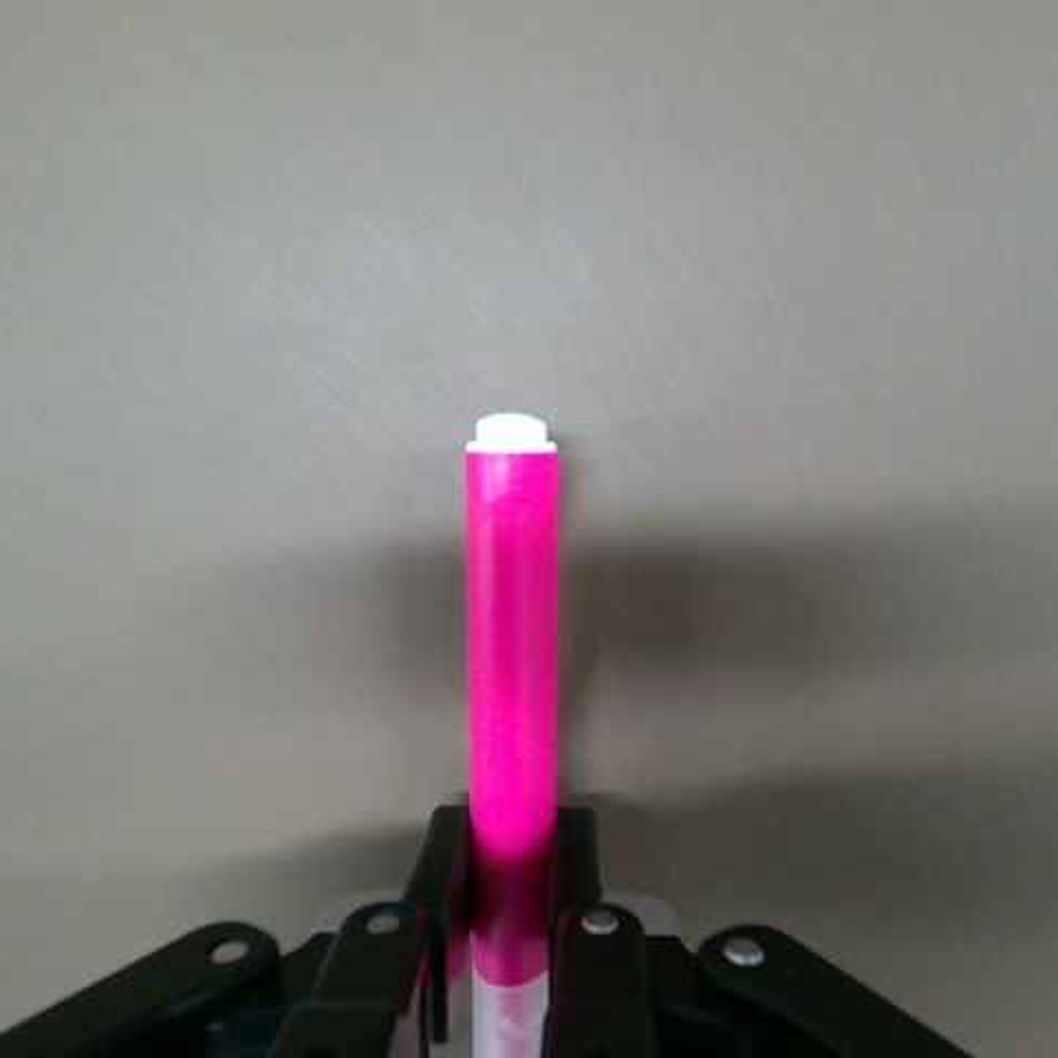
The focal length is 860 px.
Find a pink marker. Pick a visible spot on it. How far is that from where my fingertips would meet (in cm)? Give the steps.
Where the fingertips would meet: pixel (510, 861), depth ≈ 16.4 cm
Pink marker: pixel (510, 457), depth ≈ 13.0 cm
Forward = object depth - fingertip depth = 13.0 - 16.4 = -3.4 cm
Right of the fingertips ≈ 0.2 cm
Down from the fingertips ≈ -7.5 cm
Total distance = sqrt(forward^2 + right^2 + down^2) = sqrt((-3.4)^2 + 0.2^2 + (-7.5)^2) = 8.2 cm
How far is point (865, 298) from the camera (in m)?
0.151
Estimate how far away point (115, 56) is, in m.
0.151
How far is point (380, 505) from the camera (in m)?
0.157
